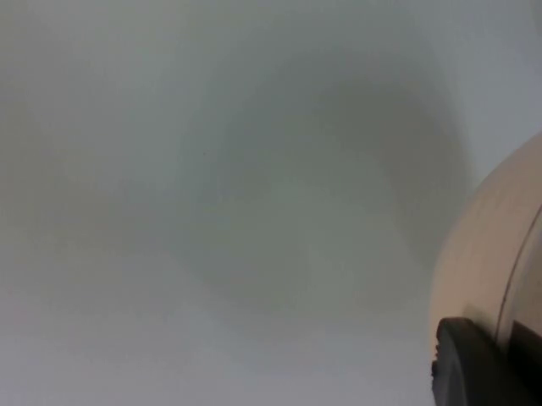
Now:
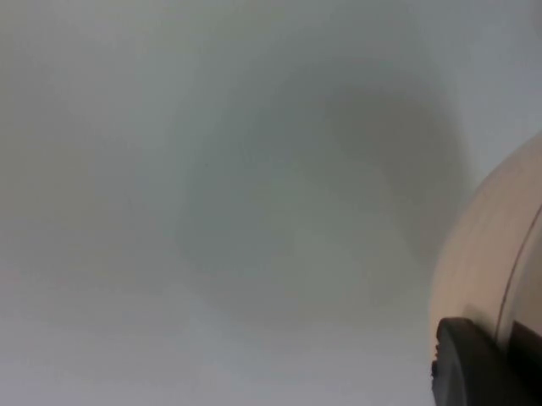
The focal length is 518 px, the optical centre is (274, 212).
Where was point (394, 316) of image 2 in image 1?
[393, 306]
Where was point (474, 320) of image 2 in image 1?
on the gripper
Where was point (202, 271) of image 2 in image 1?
[201, 261]
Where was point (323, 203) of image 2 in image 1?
[322, 192]
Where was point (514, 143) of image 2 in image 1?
[514, 131]
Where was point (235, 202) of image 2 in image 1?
[233, 192]
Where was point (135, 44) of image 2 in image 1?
[130, 31]
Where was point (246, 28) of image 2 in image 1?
[243, 15]
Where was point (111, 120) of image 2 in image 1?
[107, 109]
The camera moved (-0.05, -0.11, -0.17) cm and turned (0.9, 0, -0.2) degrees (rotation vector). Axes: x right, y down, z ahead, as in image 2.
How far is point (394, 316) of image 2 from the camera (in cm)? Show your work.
In image 1: (393, 306)
Lens distortion: small
With the camera's turn undone = (393, 306) rotated by (-0.9, 0, 0.2) degrees = (393, 315)
Disparity in x = 393 − 394 = -1 px, too small to triangulate
Depth by eye ≈ 25.6 cm
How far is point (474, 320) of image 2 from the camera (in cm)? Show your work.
In image 1: it moves with the camera, so can't triangulate
Depth by eye ≈ 10.9 cm
